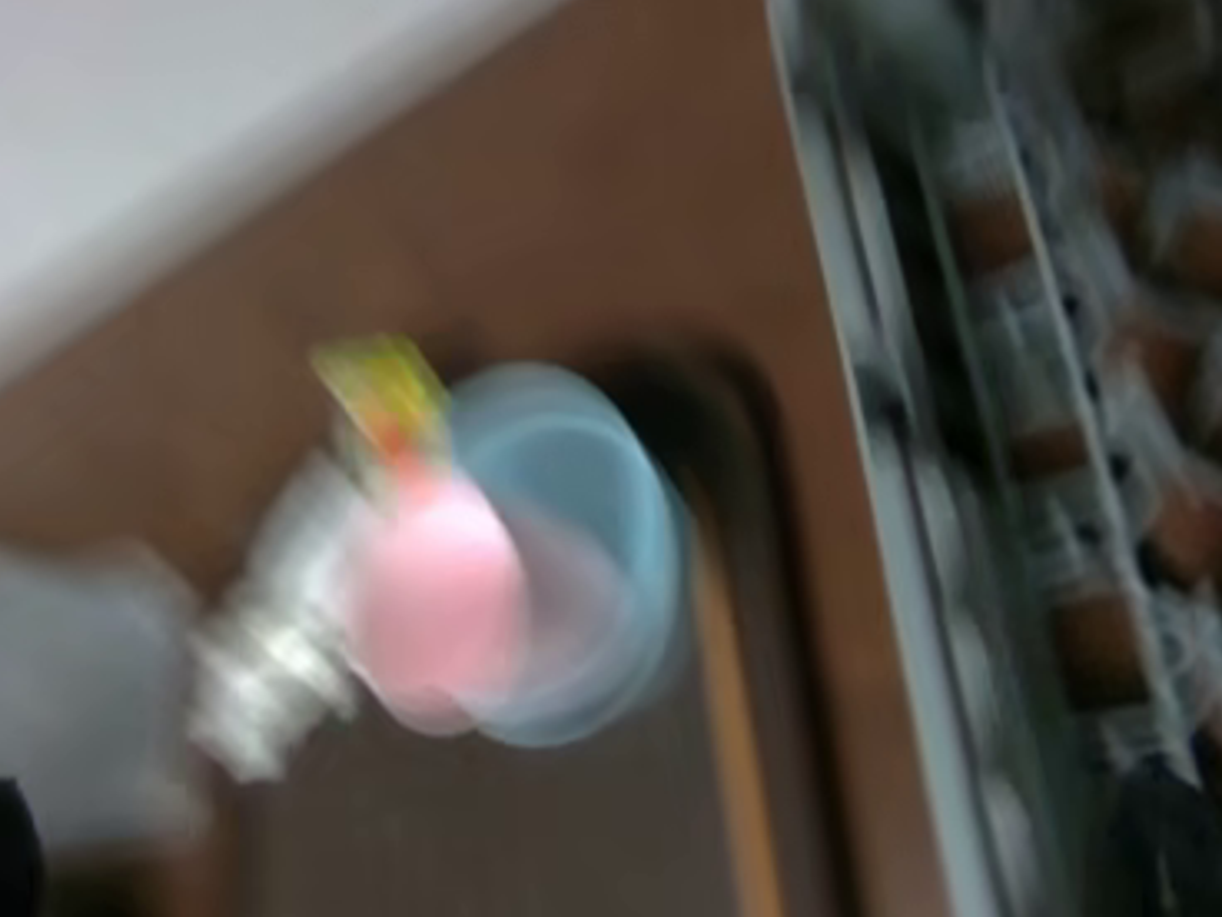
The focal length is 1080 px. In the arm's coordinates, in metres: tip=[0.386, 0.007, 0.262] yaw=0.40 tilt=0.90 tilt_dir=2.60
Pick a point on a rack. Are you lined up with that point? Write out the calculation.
Rack: at (944, 603)
Where the gripper would land if lowered vertically: (1108, 798)
Offset right in the image ≈ -0.019 m
Offset up in the image ≈ 0.047 m
Image right, in the arm's axes = (cos(yaw), sin(yaw)) = (cos(0.40), sin(0.40)) = (0.921, 0.389)
Image up, in the arm's axes = (-sin(yaw), cos(yaw)) = (-0.389, 0.921)
Move = offset right × image right + offset up × image up = -0.019 × (0.921, 0.389) + 0.047 × (-0.389, 0.921) = (-0.036, 0.036) m
Target = tip + move = (0.386, 0.007) + (-0.036, 0.036) = (0.350, 0.043) m
Distance to move = √((-0.036)² + 0.036²) = 0.051 m
Lined up (within 0.02 m)? 0.051 ≥ 0.02, so no
